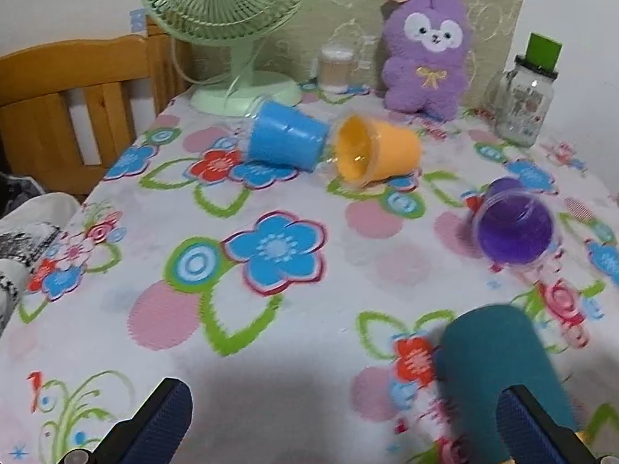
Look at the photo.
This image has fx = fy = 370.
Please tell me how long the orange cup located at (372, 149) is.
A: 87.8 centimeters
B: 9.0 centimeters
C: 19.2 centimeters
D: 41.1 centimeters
B

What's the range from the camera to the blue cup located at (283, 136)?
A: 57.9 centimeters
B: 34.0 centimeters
B

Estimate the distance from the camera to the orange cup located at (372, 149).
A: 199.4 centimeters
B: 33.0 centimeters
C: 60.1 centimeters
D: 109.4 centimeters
B

